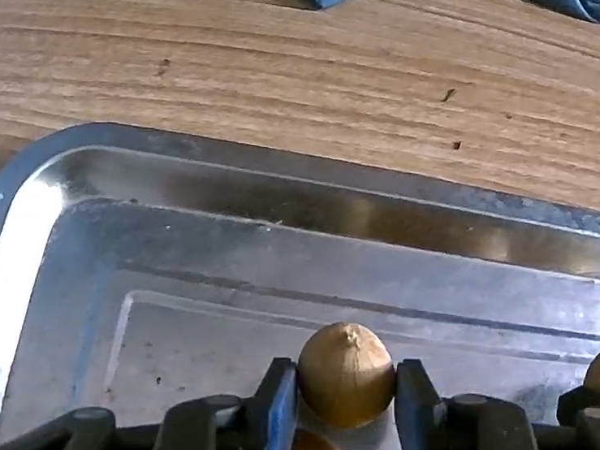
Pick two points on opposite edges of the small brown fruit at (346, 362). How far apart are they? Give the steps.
Physical span ≈ 2.6 cm
Edge pixels: (346, 322), (346, 428)
Span in the image = 428 − 322 = 106 px
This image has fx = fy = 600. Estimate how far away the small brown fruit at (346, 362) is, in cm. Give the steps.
Distance from the camera = focal length × physical span ÷ span in the image = 600 × 2.6 ÷ 106 = 14.7 cm
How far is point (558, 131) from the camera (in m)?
0.247
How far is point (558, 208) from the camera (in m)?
0.208
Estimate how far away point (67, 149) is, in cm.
18.3
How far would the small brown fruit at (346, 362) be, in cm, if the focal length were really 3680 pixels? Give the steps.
Distance from the camera = focal length × physical span ÷ span in the image = 3680 × 2.6 ÷ 106 = 90.3 cm
